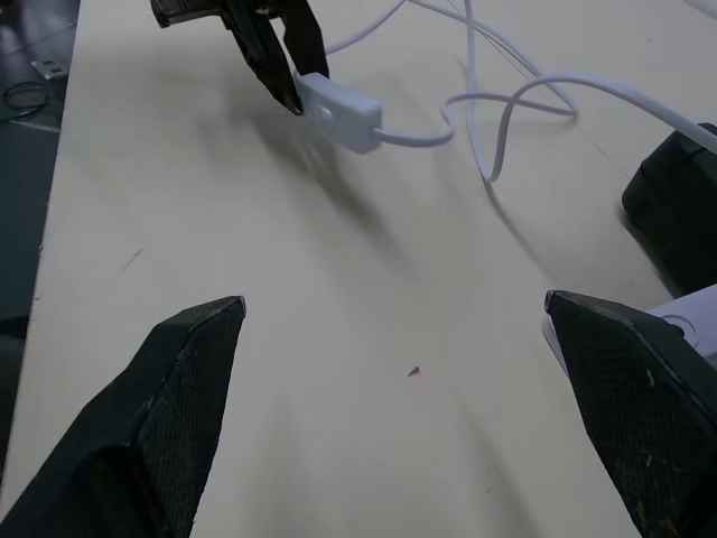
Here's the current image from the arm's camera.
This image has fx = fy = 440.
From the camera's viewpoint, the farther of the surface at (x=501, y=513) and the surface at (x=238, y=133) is the surface at (x=238, y=133).
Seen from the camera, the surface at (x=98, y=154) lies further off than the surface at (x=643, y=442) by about 21.2 cm.
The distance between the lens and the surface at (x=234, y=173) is 28.1 cm.
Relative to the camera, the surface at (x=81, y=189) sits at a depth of 25.9 cm.
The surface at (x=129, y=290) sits 22.0 cm from the camera.
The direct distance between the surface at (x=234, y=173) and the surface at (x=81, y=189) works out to 9.0 cm.
